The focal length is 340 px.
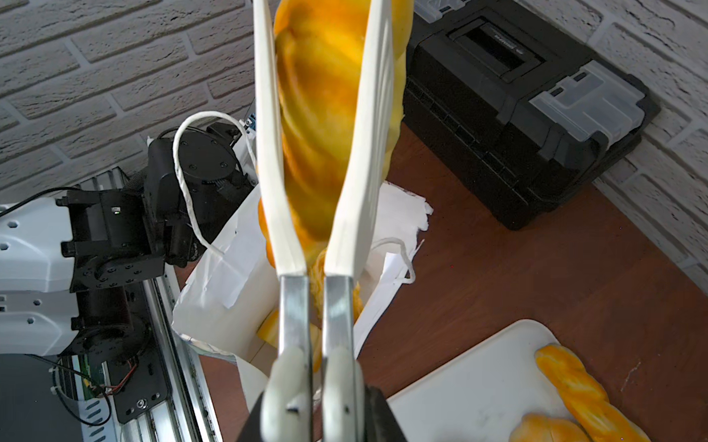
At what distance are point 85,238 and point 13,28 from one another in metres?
0.35

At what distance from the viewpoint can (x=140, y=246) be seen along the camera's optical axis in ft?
0.95

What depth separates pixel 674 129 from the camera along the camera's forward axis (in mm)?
503

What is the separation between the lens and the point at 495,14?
1.780 ft

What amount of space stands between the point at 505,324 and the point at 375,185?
0.48m

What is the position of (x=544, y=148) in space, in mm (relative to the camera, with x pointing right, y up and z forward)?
(236, 86, 451)

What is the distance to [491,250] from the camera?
1.850 ft

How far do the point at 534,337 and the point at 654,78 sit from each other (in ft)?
1.19

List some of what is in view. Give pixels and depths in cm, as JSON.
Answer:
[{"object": "golden ridged bread roll", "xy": [322, 101], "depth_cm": 11.5}, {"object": "black toolbox", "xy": [511, 92], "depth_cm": 47.0}]

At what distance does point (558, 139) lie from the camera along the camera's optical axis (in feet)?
1.45

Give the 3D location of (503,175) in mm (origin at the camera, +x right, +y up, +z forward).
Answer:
(212, 62, 515)

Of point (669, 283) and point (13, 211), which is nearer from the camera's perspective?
point (13, 211)

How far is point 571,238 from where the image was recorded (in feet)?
1.90

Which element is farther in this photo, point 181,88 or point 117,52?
point 181,88

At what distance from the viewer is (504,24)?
1.749 ft

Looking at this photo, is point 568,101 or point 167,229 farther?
point 568,101

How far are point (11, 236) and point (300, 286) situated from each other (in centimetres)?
28.9

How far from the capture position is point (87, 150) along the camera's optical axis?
565 mm
